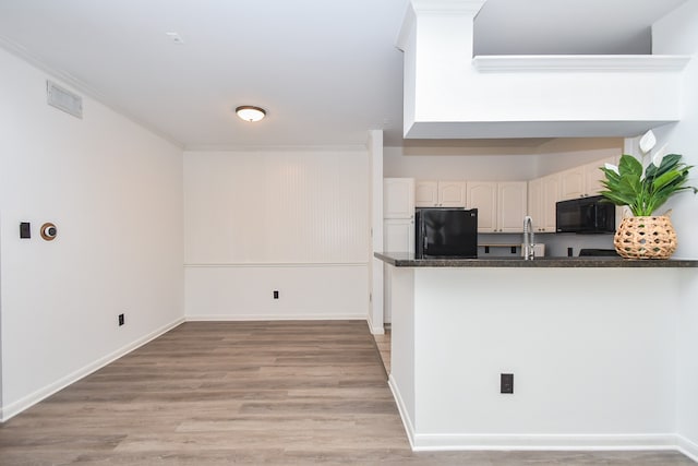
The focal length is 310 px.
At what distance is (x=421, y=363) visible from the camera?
71.4 inches

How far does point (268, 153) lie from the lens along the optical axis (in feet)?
14.8

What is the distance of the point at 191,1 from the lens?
1.72 m

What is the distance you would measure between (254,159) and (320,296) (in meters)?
2.19

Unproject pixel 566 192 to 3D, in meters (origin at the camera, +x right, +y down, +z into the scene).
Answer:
(2.54, -0.47, 3.67)

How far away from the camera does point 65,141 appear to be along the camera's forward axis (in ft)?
8.50

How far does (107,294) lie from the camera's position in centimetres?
302

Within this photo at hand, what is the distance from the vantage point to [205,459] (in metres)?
1.74

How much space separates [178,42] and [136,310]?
281 cm

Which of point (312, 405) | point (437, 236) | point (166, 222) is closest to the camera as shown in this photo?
point (312, 405)

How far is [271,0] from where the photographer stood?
5.61ft

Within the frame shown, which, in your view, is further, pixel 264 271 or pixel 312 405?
pixel 264 271

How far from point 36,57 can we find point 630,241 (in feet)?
13.4

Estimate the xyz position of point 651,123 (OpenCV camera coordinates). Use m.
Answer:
(1.77, -0.64, 1.83)

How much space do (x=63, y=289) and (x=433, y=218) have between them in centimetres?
322

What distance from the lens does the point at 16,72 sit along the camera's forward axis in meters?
2.19

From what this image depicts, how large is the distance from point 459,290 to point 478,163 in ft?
11.5

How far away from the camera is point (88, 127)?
284cm

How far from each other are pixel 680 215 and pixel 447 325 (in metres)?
1.50

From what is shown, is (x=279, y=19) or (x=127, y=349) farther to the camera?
(x=127, y=349)

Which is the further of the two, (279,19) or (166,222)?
(166,222)

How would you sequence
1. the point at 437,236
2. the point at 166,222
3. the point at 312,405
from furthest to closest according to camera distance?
the point at 166,222 > the point at 437,236 > the point at 312,405

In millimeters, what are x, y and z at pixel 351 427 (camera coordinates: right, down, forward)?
(18, 1247, 2018)
